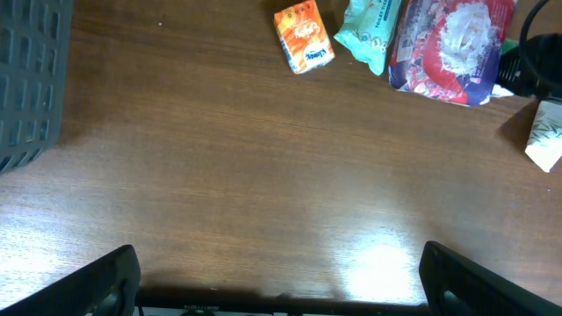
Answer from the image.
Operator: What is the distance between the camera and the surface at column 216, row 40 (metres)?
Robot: 0.356
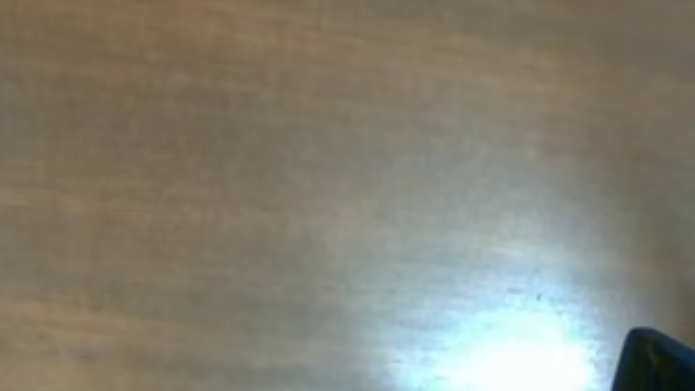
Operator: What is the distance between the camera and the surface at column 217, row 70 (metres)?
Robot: 0.371
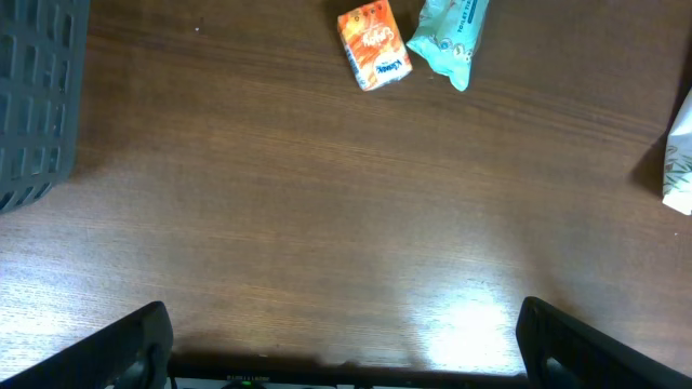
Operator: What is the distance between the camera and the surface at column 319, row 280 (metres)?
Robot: 0.394
